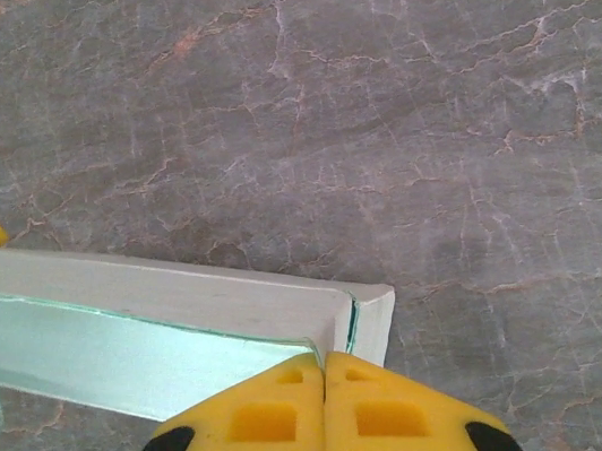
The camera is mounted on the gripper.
Input: camera to the veined grey stone desk at pixel 433,110 distance pls
Report lengths in inches. Answer in JSON.
Output: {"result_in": 8.4}
Input: The spot at pixel 170,90 — depth? Report lengths in inches. Answer in JSON.
Output: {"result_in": 10.5}
Input: Which of the spot at pixel 45,136 and the spot at pixel 436,149 is at the front, depth-wise? Answer in JSON.
Output: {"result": "spot at pixel 436,149"}
Input: If I drew a straight line from the spot at pixel 542,176 to the veined grey stone desk at pixel 433,110, how long would it be? Report lengths in inches. Answer in JSON.
Output: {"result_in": 2.4}
Input: What's the depth of the spot at pixel 542,176 in this frame? Report lengths in inches. Answer in JSON.
Output: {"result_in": 7.7}
Input: What's the camera depth reading for the spot at pixel 255,75? Report lengths in inches. Answer in JSON.
Output: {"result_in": 9.8}
Input: Determine the distance from the spot at pixel 542,282 to the spot at pixel 436,149. Report lengths in inches. Answer in JSON.
Output: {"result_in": 3.1}
Input: For this image, determine the depth of the spot at pixel 383,426. Report lengths in inches. Answer in JSON.
Output: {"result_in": 2.9}
